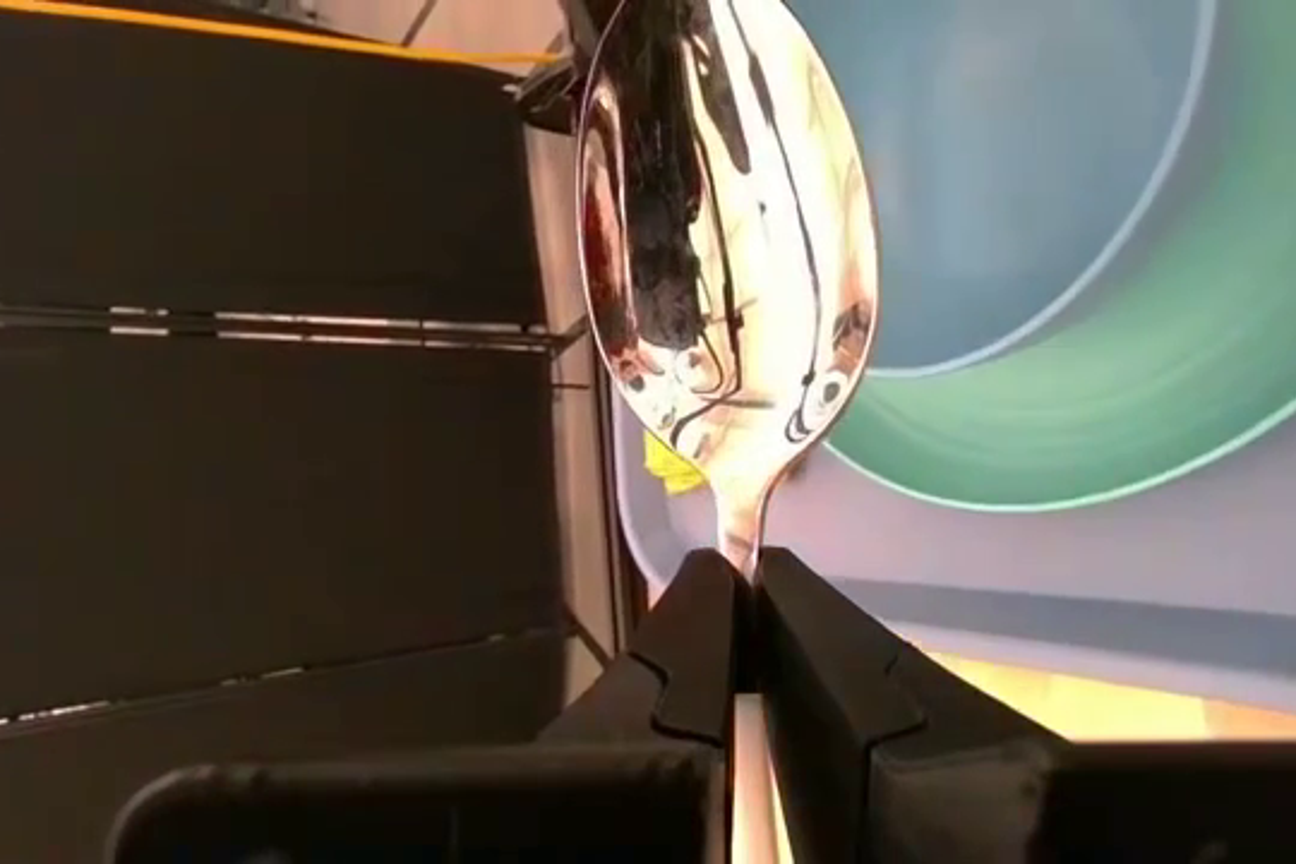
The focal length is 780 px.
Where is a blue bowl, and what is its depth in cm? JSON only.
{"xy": [1018, 97], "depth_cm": 26.5}
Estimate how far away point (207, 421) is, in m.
1.798
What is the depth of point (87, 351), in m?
1.663
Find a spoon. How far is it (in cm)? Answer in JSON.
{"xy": [726, 205], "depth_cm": 10.8}
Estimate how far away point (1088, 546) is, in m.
0.263
